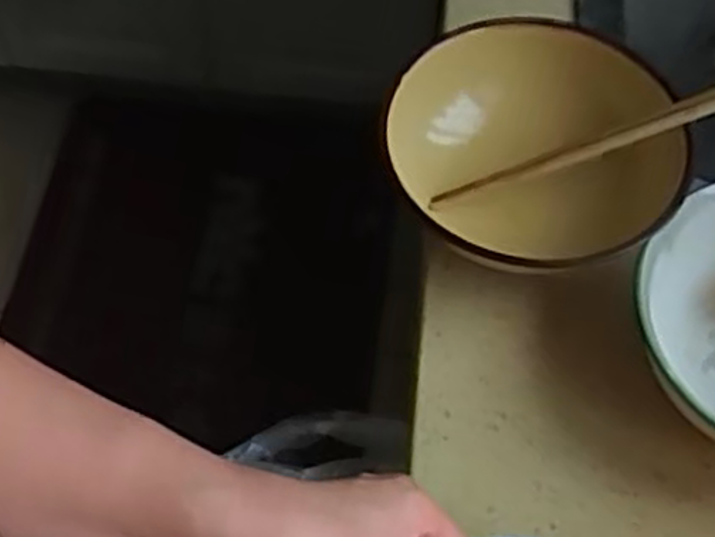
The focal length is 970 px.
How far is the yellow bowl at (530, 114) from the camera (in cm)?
58.7
